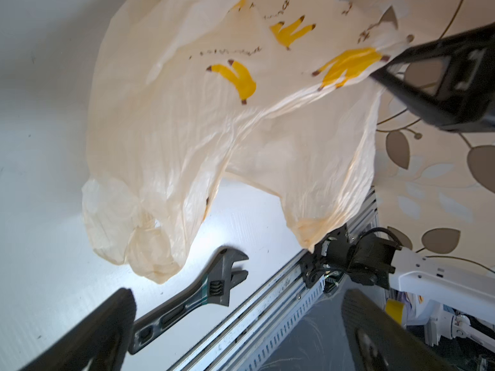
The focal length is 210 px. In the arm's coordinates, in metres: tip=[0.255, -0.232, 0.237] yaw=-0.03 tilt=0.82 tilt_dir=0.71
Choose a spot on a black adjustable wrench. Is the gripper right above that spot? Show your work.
Black adjustable wrench: at (192, 300)
Going straight down, the gripper lands at: (130, 227)
Gap right in the image ≈ 0.082 m
Gap up in the image ≈ -0.105 m
Image right, in the arm's axes = (cos(yaw), sin(yaw)) = (cos(-0.03), sin(-0.03)) = (1.000, -0.030)
Image up, in the arm's axes = (-sin(yaw), cos(yaw)) = (0.030, 1.000)
Move = gap right × image right + gap up × image up = 0.082 × (1.000, -0.030) + (-0.105) × (0.030, 1.000) = (0.079, -0.107) m
New position = tip + move = (0.255, -0.232) + (0.079, -0.107) = (0.334, -0.339) m
Length of the move = √(0.079² + (-0.107)²) = 0.133 m
Lined up (within 0.02 m)? 0.133 ≥ 0.02, so no
